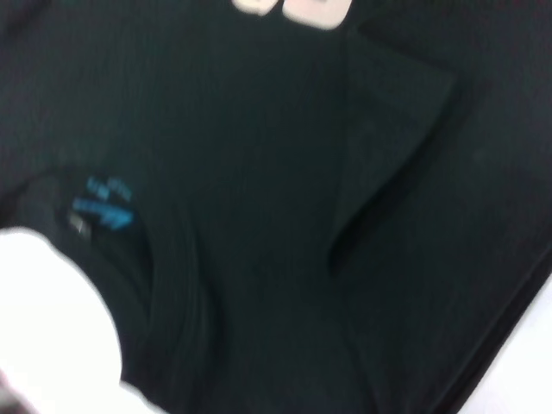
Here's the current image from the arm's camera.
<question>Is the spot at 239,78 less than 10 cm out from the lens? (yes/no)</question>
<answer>No</answer>
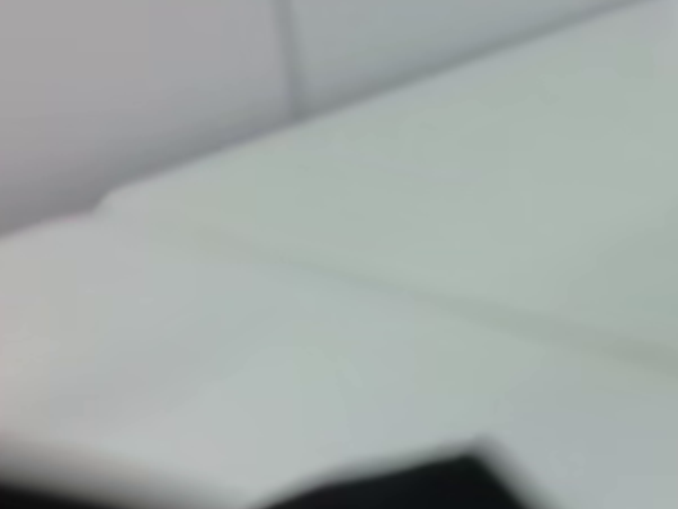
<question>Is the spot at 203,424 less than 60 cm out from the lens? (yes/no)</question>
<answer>Yes</answer>
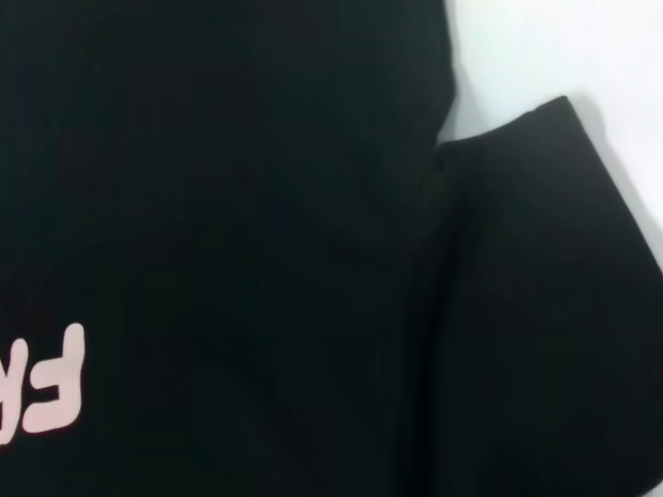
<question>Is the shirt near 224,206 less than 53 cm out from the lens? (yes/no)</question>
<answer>Yes</answer>
